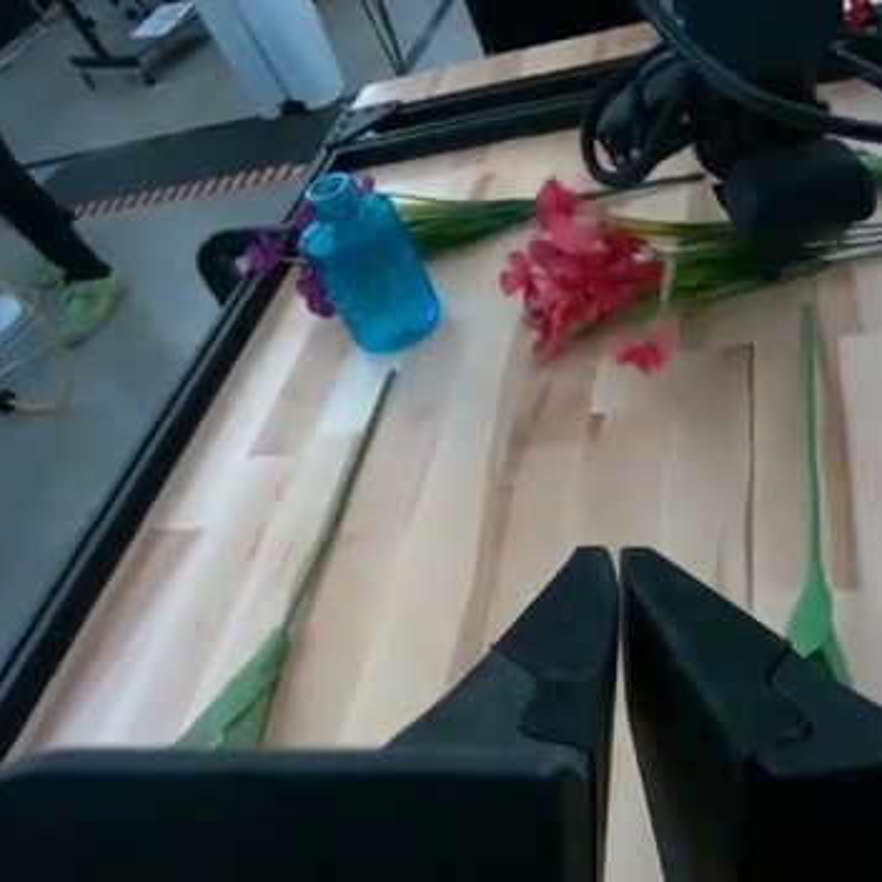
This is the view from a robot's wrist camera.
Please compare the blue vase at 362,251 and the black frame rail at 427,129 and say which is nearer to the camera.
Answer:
the blue vase
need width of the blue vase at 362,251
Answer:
6.2 cm
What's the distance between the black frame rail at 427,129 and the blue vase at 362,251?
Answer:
26.6 cm
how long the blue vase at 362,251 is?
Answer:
11.5 cm
